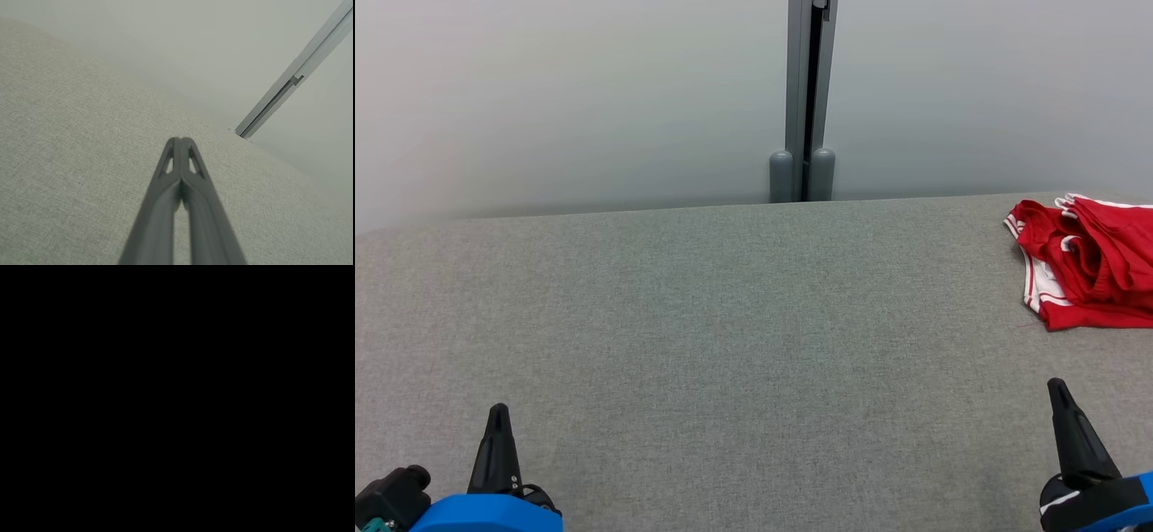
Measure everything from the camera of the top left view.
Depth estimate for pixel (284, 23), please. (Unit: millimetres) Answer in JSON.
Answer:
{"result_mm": 593}
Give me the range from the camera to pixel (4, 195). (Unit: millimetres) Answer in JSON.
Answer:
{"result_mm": 175}
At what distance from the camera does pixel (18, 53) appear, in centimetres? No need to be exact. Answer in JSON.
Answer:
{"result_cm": 32}
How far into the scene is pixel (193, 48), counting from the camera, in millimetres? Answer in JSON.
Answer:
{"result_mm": 670}
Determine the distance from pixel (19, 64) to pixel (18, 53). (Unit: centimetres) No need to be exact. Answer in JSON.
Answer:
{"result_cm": 4}
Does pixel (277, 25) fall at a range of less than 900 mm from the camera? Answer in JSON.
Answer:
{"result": true}
